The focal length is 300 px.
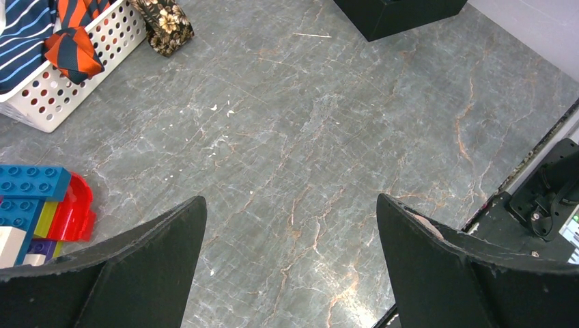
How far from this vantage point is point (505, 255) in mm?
75

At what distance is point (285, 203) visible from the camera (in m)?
0.379

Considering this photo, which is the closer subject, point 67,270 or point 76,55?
point 67,270

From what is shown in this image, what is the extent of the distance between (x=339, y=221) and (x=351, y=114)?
17.3 cm

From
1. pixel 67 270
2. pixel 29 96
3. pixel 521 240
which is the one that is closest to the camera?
pixel 67 270

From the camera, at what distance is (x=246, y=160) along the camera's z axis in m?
0.399

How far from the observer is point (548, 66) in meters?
0.577

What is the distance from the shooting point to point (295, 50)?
501 mm

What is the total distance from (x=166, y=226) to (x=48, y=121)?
14.84 inches

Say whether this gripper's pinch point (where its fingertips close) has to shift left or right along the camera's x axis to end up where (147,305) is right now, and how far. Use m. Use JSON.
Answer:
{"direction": "left", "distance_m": 0.042}

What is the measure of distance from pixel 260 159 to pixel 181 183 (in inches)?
4.15

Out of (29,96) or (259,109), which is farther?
(259,109)

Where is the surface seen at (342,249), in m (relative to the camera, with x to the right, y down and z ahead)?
(0.059, 0.104, 0.363)

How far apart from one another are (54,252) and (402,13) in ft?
1.980

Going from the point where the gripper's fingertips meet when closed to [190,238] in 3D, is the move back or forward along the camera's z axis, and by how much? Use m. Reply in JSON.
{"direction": "back", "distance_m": 0.025}

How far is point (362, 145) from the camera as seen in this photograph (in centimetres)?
43.5

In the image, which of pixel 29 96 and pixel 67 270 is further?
pixel 29 96

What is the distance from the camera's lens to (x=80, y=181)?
32.9cm

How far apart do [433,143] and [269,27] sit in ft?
1.115

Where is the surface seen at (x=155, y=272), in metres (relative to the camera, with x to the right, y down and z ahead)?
(-0.044, 0.034, 0.093)

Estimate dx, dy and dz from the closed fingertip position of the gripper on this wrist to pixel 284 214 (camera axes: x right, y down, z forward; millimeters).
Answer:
(-10, 44, 223)

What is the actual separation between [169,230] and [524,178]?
1.716 ft

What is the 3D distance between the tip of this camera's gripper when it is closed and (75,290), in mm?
100

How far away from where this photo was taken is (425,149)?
0.447m

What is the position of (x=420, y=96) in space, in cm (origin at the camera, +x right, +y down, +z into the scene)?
(21.2, -11.4, 49.3)

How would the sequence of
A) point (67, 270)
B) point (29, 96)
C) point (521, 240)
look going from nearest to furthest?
point (67, 270), point (29, 96), point (521, 240)

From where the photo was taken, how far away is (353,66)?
50.4 cm
